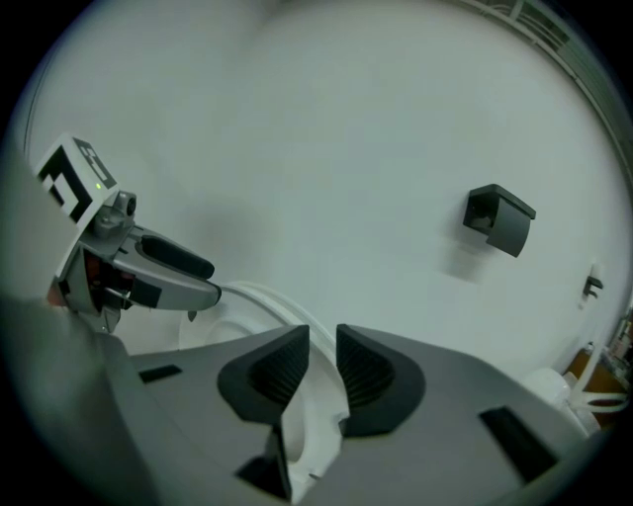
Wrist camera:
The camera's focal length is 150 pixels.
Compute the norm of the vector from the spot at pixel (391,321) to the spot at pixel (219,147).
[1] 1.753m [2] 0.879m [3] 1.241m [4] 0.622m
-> 2
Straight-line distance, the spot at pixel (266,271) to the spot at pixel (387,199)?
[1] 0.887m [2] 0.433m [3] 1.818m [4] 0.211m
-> 2
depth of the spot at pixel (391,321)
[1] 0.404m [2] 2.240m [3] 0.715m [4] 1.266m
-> 1
